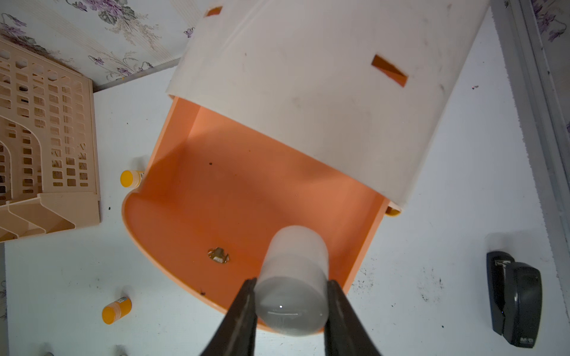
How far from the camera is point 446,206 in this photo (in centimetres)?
30.5

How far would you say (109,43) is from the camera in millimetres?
392

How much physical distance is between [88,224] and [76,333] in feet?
0.774

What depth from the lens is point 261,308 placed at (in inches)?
3.23

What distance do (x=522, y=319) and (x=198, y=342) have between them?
49.5 cm

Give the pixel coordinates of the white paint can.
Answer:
(294,261)

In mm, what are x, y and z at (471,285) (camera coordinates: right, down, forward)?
(272, 150, 293)

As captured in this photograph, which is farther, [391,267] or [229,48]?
[391,267]

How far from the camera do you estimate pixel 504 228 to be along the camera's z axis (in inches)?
11.36

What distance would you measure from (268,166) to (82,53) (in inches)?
20.08

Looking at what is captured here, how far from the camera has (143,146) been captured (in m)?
0.428

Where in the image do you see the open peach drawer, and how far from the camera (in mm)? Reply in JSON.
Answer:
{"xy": [215, 190], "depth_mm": 193}

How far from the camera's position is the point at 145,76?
17.28 inches

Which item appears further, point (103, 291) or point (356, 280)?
point (103, 291)

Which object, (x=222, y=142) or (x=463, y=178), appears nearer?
(x=222, y=142)

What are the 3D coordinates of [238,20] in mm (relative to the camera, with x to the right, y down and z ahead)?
(-28, -82, 112)

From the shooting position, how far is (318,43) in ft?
0.340

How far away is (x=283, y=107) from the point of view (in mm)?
104

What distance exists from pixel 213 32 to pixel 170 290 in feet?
1.455
